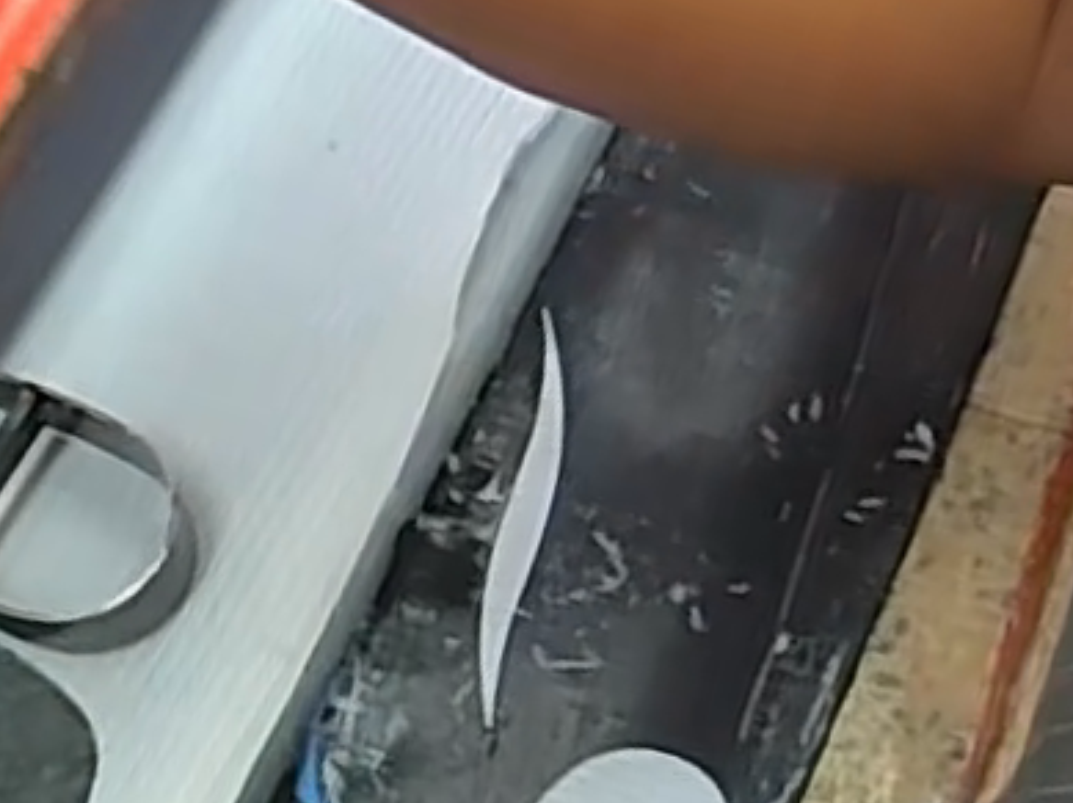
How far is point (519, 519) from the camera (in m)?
0.530
